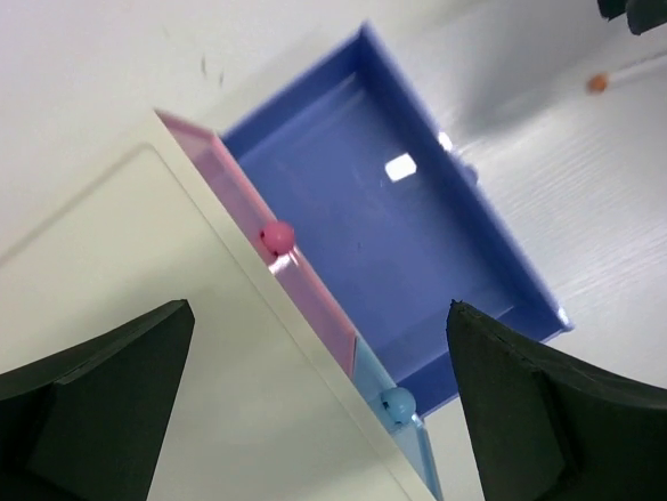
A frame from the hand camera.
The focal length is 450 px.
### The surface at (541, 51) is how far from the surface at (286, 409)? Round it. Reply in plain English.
The distance from the surface at (286, 409) to the surface at (541, 51) is 0.30 metres.

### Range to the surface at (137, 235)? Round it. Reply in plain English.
The camera sees the surface at (137, 235) at a depth of 0.20 metres.

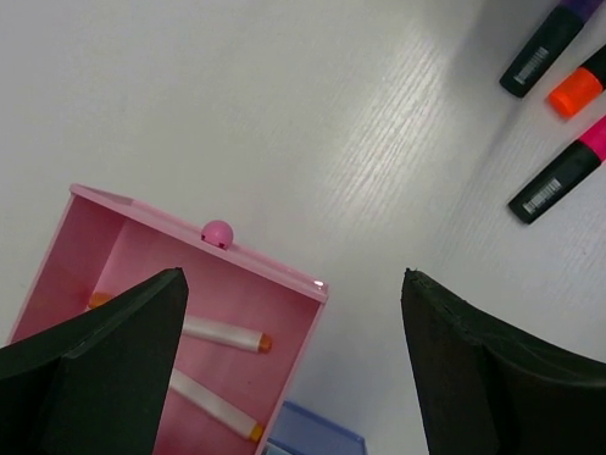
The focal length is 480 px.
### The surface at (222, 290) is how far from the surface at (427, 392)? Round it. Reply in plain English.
The distance from the surface at (427, 392) to the surface at (222, 290) is 0.21 metres.

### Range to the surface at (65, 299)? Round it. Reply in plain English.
The camera sees the surface at (65, 299) at a depth of 0.29 metres.

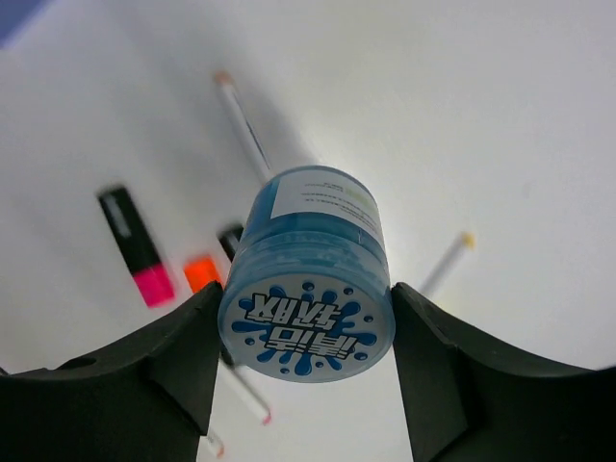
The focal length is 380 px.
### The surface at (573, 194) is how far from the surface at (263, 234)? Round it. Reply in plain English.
The distance from the surface at (263, 234) to the surface at (573, 194) is 0.34 metres.

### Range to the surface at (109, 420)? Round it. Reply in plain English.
The camera sees the surface at (109, 420) at a depth of 0.06 metres.

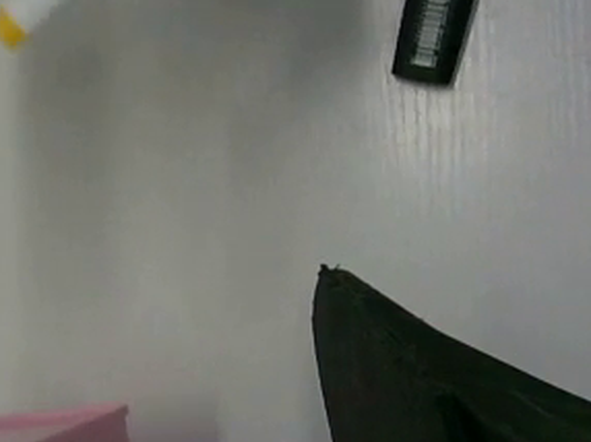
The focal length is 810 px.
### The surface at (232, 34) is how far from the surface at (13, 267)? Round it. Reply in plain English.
The distance from the surface at (13, 267) to the surface at (232, 34) is 0.16 metres.

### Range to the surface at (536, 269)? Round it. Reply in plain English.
The camera sees the surface at (536, 269) at a depth of 0.33 metres.

